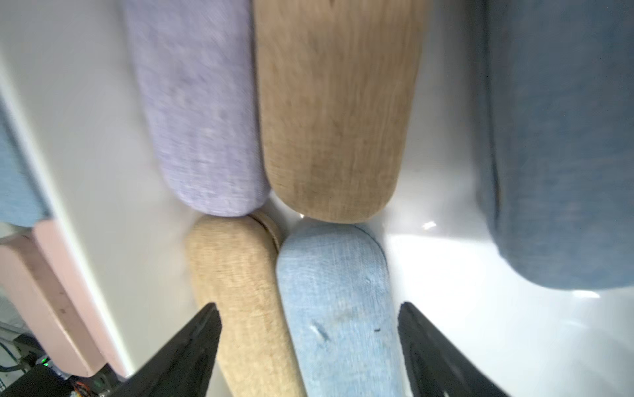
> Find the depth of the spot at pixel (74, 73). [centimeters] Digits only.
9
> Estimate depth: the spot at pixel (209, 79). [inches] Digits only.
4
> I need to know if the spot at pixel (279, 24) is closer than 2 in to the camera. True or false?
False
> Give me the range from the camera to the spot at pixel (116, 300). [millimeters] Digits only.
106
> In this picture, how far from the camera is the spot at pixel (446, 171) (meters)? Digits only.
0.12
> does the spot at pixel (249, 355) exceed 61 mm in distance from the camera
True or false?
True
